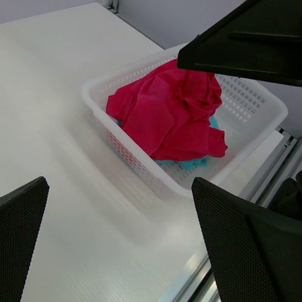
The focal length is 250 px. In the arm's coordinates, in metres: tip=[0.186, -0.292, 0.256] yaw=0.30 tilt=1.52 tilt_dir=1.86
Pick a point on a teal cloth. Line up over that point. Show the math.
Teal cloth: pixel (192, 164)
Going straight down, the gripper lands at: (86, 271)
Error right in the image ≈ 0.179 m
Error up in the image ≈ 0.192 m
Image right, in the arm's axes = (cos(yaw), sin(yaw)) = (cos(0.30), sin(0.30)) = (0.955, 0.296)
Image up, in the arm's axes = (-sin(yaw), cos(yaw)) = (-0.296, 0.955)
Move = error right × image right + error up × image up = 0.179 × (0.955, 0.296) + 0.192 × (-0.296, 0.955) = (0.114, 0.236) m
Target = tip + move = (0.186, -0.292) + (0.114, 0.236) = (0.300, -0.056) m
Distance to move = √(0.114² + 0.236²) = 0.262 m
Already lined up (within 0.02 m)? 0.262 ≥ 0.02, so no
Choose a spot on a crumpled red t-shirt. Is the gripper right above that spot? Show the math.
Crumpled red t-shirt: pixel (173, 112)
Going straight down, the gripper lands at: (86, 271)
Error right in the image ≈ 0.111 m
Error up in the image ≈ 0.223 m
Image right, in the arm's axes = (cos(yaw), sin(yaw)) = (cos(0.30), sin(0.30)) = (0.955, 0.296)
Image up, in the arm's axes = (-sin(yaw), cos(yaw)) = (-0.296, 0.955)
Move = error right × image right + error up × image up = 0.111 × (0.955, 0.296) + 0.223 × (-0.296, 0.955) = (0.040, 0.246) m
Target = tip + move = (0.186, -0.292) + (0.040, 0.246) = (0.226, -0.046) m
Distance to move = √(0.040² + 0.246²) = 0.249 m
Lined up (within 0.02 m)? 0.249 ≥ 0.02, so no
